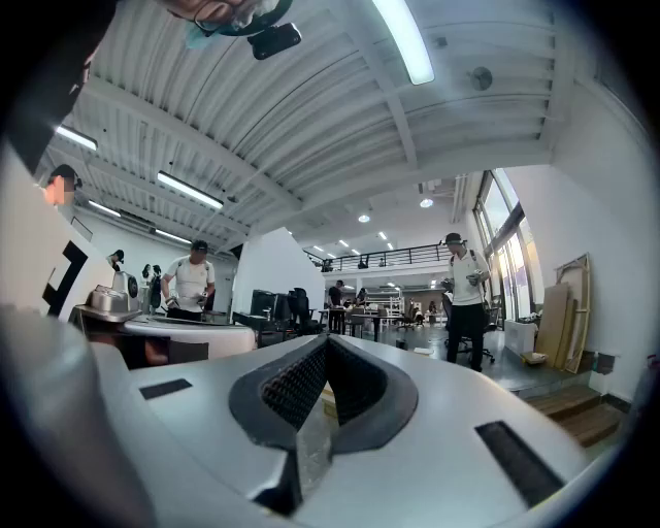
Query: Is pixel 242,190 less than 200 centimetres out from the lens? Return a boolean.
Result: False
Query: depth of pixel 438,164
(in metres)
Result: 1.43 metres.
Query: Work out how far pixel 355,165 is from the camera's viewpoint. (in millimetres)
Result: 1858 millimetres.
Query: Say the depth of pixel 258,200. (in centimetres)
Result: 265 centimetres.
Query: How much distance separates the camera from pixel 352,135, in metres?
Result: 1.45 metres.
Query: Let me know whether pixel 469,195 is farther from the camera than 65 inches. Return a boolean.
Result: True
